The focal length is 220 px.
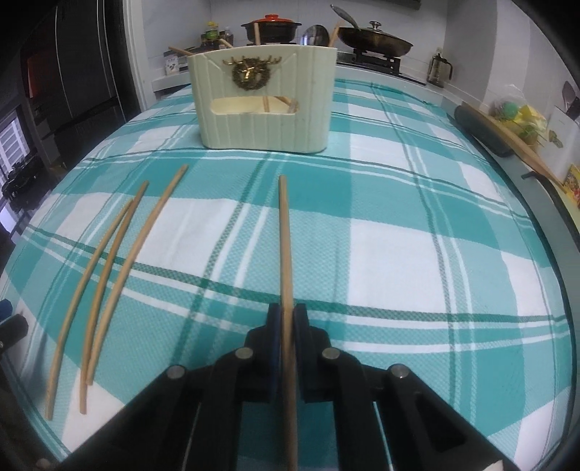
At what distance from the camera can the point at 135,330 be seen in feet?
0.375

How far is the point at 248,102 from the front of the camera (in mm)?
195

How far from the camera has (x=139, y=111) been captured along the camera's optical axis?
1.948 ft

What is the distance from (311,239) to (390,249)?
0.061 meters

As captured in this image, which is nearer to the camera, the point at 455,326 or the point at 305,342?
the point at 305,342

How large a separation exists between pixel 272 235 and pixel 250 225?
20 millimetres

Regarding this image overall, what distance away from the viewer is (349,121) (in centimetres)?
30.6

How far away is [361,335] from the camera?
0.118 metres

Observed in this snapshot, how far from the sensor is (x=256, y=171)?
21.1 centimetres

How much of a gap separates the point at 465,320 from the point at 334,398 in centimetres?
12.6

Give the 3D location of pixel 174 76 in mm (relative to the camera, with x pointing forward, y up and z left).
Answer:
(538, 624, 397)

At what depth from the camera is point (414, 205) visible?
0.611 ft

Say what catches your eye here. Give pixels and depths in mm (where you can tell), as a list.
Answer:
- pan [373, 43]
- pot [272, 26]
- wooden board [507, 137]
- cream utensil holder [264, 97]
- wooden chopstick [284, 238]: 159 mm

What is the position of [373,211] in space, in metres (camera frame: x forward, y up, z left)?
(0.180, 0.034, -0.076)

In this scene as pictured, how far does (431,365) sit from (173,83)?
0.959 meters

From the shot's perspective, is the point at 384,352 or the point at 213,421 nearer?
the point at 213,421

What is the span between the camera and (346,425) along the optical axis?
1.69 inches

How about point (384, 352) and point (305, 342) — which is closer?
point (305, 342)
